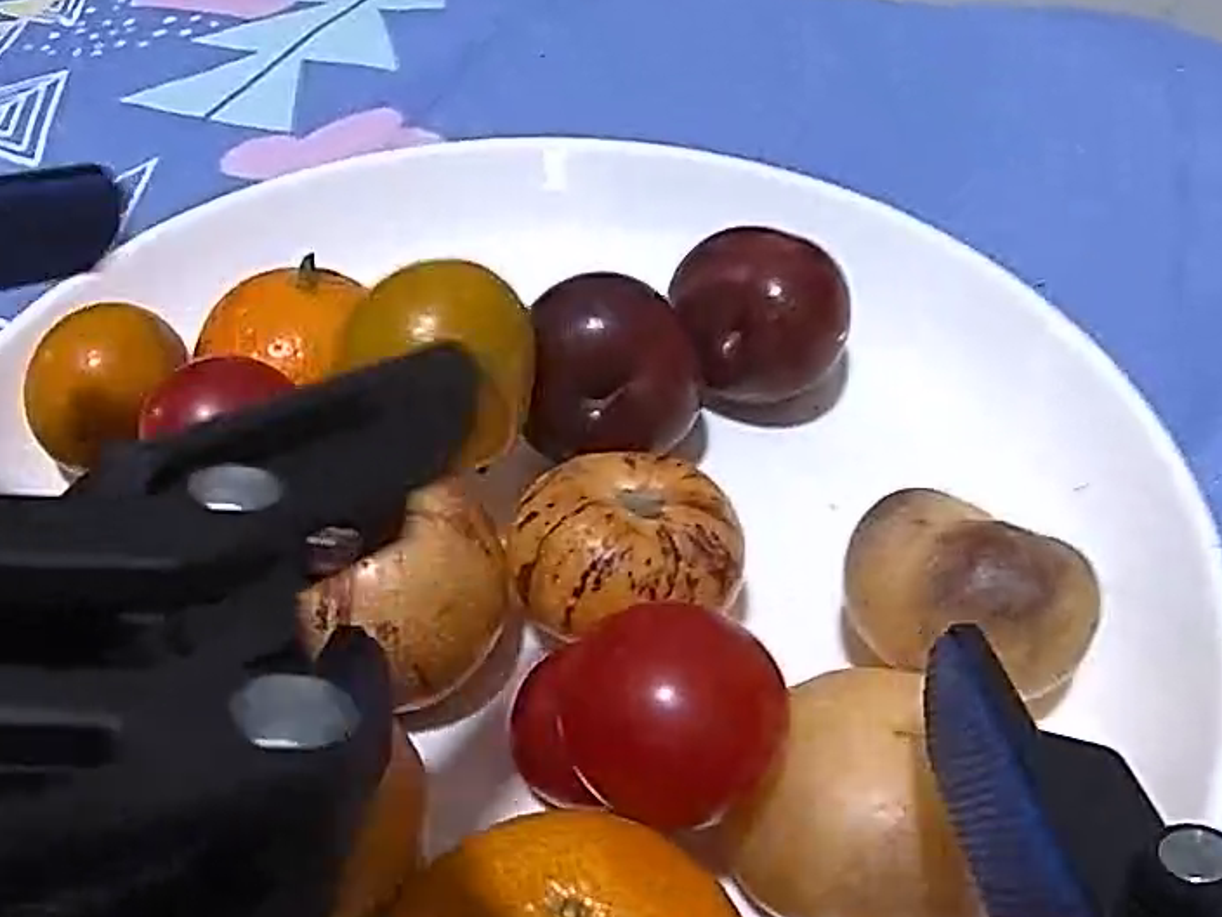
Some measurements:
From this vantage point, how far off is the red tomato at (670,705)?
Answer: approximately 12.8cm
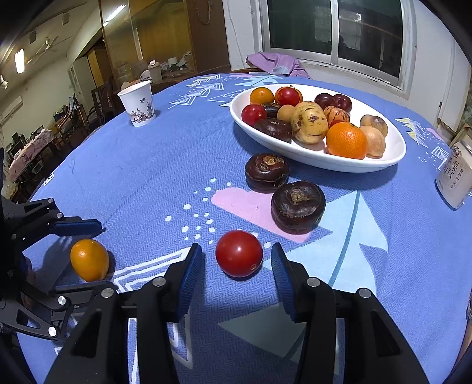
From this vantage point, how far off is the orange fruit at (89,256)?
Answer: approximately 10.3cm
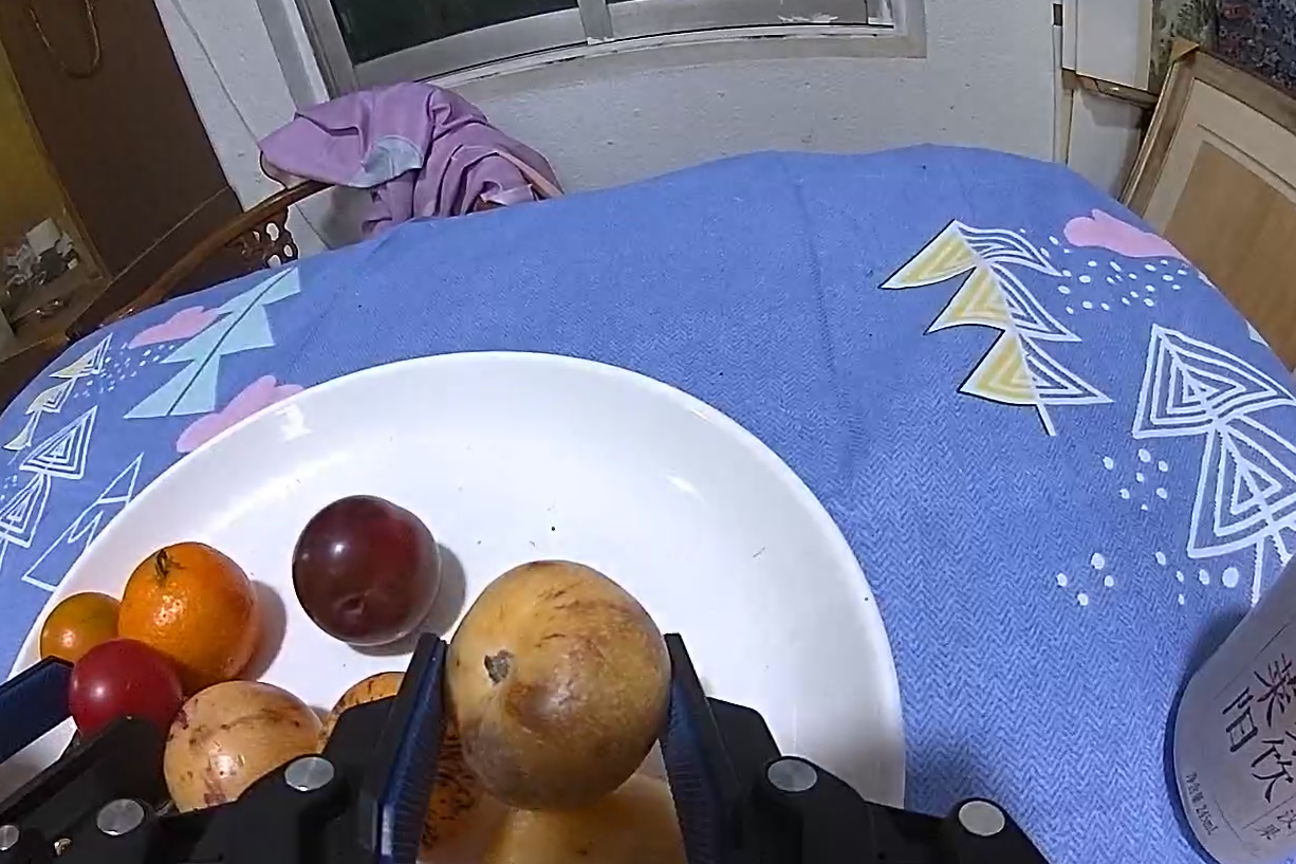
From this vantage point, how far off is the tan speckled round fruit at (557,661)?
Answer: approximately 9.6cm
